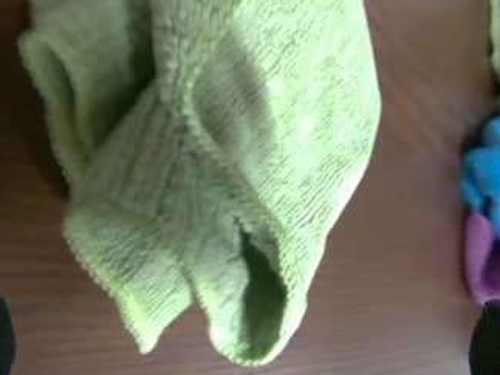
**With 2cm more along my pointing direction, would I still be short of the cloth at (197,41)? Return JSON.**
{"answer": true}

